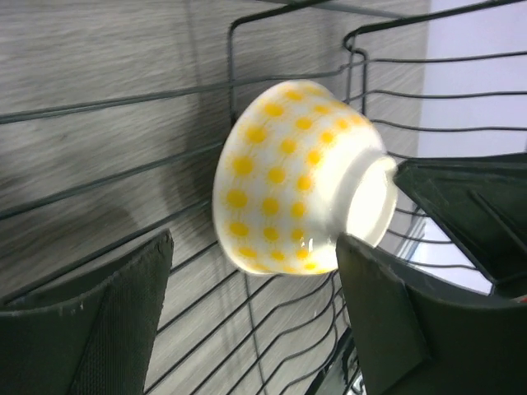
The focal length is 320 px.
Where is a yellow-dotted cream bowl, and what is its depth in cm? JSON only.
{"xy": [305, 173], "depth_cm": 14.1}
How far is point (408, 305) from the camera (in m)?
0.078
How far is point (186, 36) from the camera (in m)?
0.154
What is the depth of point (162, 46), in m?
0.145
